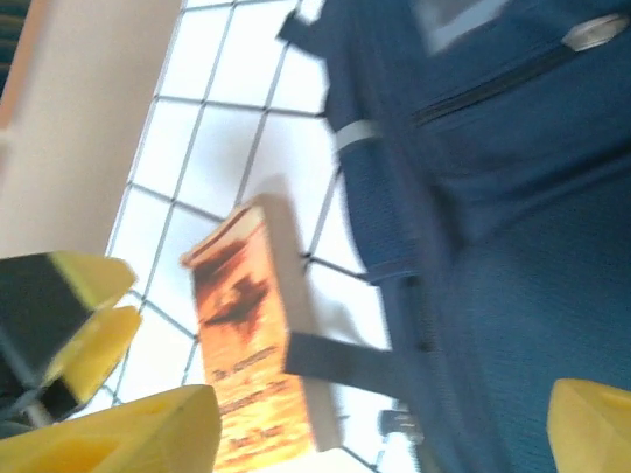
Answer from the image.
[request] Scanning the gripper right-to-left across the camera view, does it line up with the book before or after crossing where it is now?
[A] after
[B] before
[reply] A
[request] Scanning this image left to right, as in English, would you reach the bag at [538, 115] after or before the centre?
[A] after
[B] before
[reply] A
